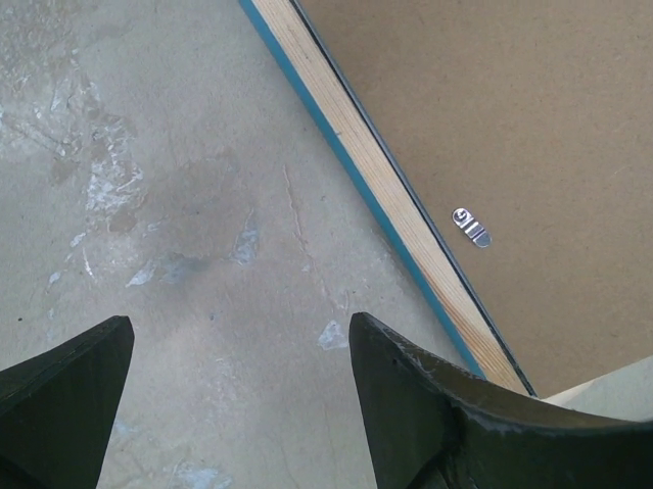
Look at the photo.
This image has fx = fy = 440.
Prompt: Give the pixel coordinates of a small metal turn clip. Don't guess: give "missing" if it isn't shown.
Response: (470, 227)

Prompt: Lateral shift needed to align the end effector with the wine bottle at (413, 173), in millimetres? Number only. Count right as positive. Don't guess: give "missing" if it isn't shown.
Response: missing

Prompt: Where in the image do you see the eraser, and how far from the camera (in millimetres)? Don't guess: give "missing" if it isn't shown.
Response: missing

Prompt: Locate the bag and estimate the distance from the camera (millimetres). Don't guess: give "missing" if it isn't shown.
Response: missing

